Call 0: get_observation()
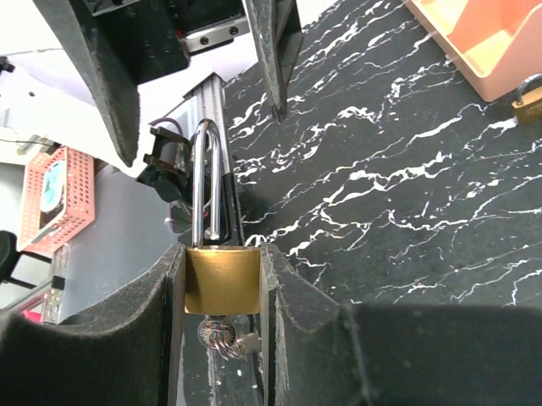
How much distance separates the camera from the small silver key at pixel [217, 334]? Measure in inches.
5.8

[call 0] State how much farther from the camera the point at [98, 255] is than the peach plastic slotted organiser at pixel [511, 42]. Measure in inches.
16.2

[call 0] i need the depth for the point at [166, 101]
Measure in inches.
32.2

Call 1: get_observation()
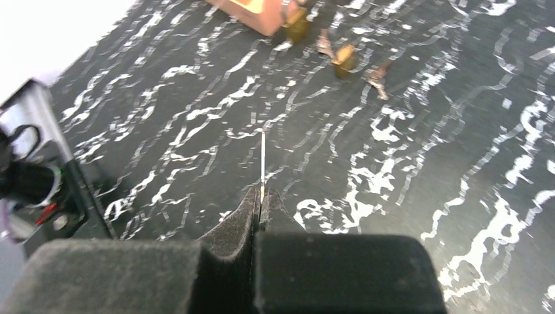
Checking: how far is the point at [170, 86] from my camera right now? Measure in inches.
17.5

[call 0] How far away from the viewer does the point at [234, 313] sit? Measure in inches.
5.6

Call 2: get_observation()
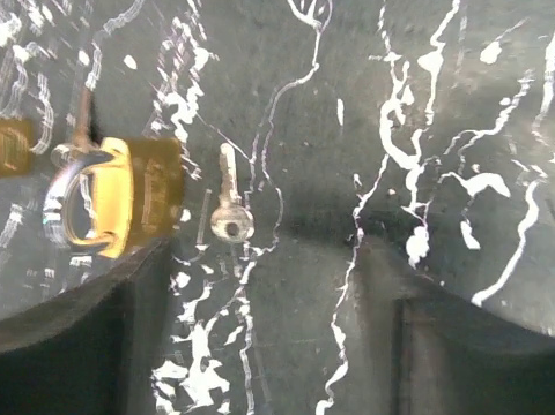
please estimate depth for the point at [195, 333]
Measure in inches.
9.4

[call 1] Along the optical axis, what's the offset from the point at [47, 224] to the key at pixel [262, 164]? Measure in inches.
-3.3

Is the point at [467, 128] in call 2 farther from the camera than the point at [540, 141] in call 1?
No.

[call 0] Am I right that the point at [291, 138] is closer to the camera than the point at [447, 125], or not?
No.

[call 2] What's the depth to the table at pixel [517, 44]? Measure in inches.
6.8

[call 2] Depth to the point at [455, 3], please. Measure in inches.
7.0

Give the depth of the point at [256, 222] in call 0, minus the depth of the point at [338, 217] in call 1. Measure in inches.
10.0

